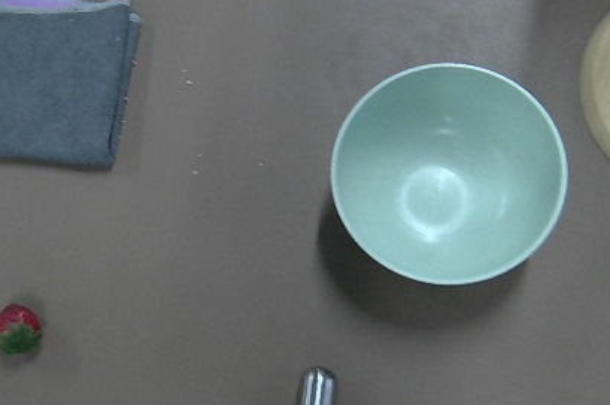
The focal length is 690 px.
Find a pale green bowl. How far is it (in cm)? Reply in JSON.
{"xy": [449, 161], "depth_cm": 45.5}
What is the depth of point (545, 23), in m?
0.467
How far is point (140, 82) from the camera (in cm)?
50.5
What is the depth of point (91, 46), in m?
0.503
